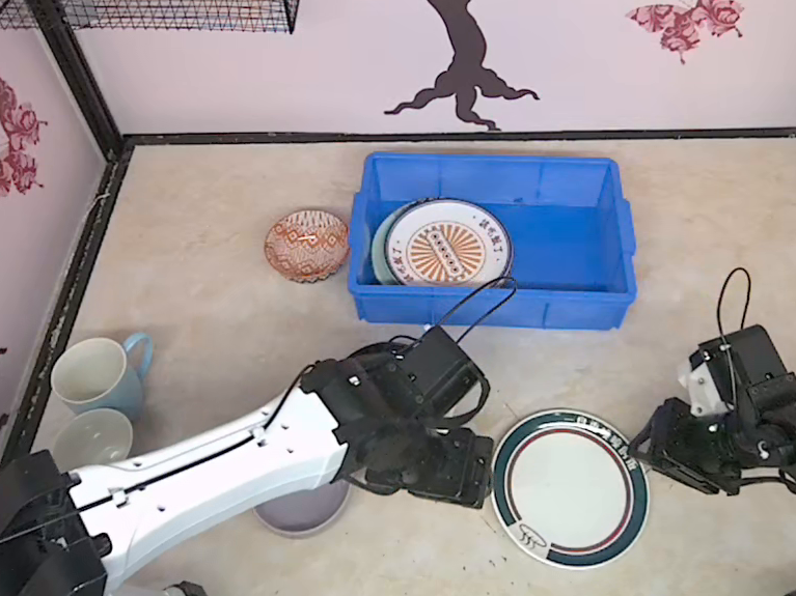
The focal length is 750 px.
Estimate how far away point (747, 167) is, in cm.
121.5
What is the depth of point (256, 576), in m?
0.820
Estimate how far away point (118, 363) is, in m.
0.867
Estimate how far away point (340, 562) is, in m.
0.830
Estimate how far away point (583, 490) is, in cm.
86.8
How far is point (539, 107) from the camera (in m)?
1.241
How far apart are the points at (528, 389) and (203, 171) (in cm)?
61.9
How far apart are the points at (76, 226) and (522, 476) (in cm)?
77.6
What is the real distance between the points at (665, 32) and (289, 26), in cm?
58.8
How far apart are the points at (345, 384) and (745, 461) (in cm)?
39.6
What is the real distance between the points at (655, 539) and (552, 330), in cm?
27.5
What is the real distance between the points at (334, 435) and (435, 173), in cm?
59.8
